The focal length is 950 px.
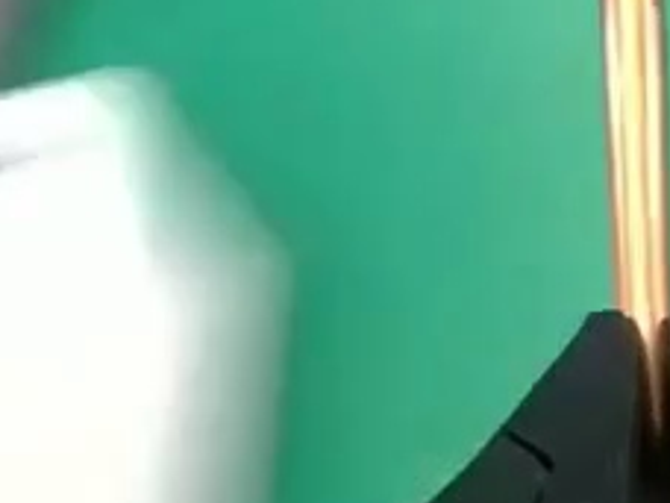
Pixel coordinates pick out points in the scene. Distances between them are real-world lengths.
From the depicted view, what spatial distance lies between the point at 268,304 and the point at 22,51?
17.9cm

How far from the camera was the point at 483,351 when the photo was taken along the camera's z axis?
27.4cm

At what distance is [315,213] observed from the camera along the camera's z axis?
32.1 centimetres

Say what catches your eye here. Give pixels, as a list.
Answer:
- slim copper-coloured utensil [630, 7]

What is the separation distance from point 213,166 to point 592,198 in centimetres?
13.7

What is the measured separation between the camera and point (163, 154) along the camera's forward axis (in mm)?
362

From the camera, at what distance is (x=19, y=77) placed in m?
0.41

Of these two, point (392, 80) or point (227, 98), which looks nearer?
point (392, 80)

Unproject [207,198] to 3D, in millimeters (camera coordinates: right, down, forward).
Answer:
(-41, -19, 344)

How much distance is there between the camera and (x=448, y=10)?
13.32 inches

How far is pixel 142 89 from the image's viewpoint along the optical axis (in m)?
0.38

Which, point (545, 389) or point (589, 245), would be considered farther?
point (589, 245)

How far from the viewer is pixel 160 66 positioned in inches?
15.11

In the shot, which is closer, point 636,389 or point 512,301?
point 636,389

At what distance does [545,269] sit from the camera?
276 mm

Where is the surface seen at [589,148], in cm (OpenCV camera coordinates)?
(7.9, -3.2, 28.8)

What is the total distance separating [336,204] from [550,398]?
24.1 centimetres

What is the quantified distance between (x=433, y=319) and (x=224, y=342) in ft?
0.22
